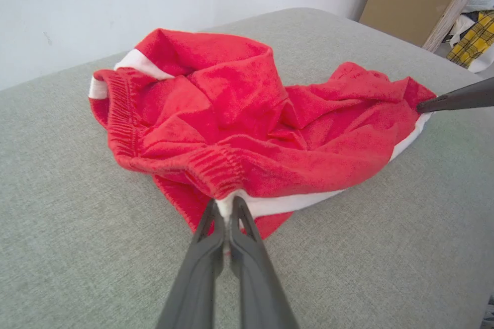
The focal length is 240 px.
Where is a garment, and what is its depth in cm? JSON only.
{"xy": [284, 131], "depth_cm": 20.9}
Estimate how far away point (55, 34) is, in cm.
37.2
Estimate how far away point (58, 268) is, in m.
0.14
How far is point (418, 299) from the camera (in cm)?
15.9
